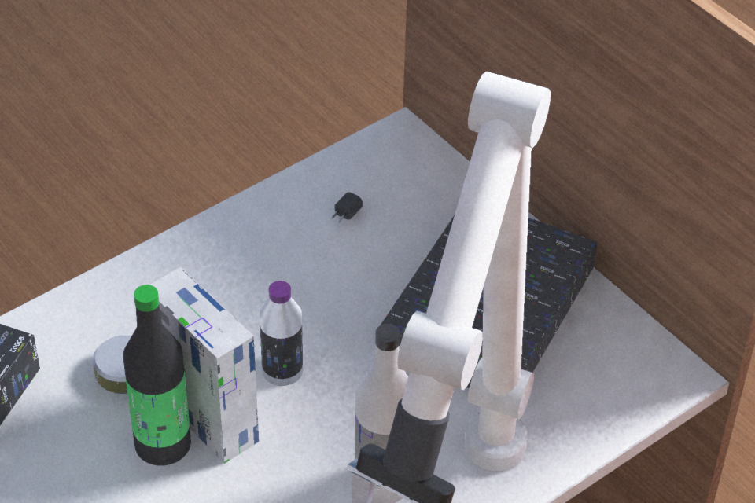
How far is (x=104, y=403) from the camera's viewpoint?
249.2 centimetres

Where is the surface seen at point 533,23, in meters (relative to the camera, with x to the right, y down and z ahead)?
(0.219, -0.319, 2.536)

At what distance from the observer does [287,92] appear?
13.411 ft

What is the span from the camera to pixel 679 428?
8.865ft

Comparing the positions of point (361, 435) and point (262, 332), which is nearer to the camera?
point (361, 435)

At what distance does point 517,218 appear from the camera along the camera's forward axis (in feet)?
6.64

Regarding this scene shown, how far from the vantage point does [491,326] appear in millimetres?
2205

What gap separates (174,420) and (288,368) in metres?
0.20

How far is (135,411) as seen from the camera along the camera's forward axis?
2.35m

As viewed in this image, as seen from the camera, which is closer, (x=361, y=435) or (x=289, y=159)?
(x=361, y=435)

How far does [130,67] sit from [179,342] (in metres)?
1.90

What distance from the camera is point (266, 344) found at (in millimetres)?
2467

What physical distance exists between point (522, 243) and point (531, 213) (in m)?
0.70

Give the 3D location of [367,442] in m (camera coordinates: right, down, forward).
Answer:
(-0.012, 0.243, 2.298)

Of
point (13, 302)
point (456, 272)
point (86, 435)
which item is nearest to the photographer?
point (456, 272)

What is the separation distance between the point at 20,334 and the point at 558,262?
2.523 feet

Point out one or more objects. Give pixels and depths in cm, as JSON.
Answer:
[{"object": "charger", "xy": [348, 206], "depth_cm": 272.9}, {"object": "bottle", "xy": [281, 336], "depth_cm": 244.3}]

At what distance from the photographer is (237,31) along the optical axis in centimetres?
423.4
